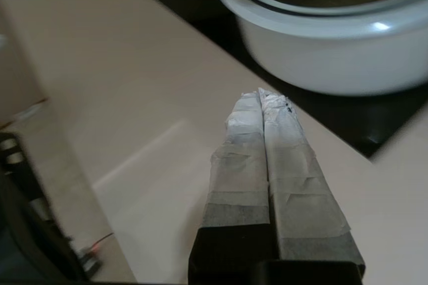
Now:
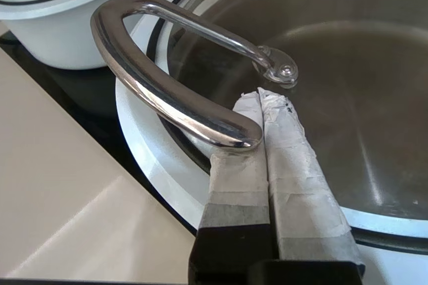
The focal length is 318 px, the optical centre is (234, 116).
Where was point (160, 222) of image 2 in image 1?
[215, 52]
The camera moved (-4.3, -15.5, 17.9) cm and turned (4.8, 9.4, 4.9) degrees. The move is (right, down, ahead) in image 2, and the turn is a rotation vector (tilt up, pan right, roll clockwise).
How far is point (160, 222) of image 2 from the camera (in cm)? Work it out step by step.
In image 1: (215, 52)
Lens distortion: small
With the camera's turn undone = (215, 52) rotated by (-4.8, -9.4, -4.9) degrees = (158, 82)
Parallax in y = 82 - 222 = -140 px
Pixels from centre = 82 - 116 = -34 px
Depth = (focal length × move down - pixels from centre × move ahead) / parallax = (318 × (-15.5) - (-34) × 17.9) / (-140) = (-4929 - (-608.6)) / (-140) = -4320.4 / (-140) = 30.9 cm
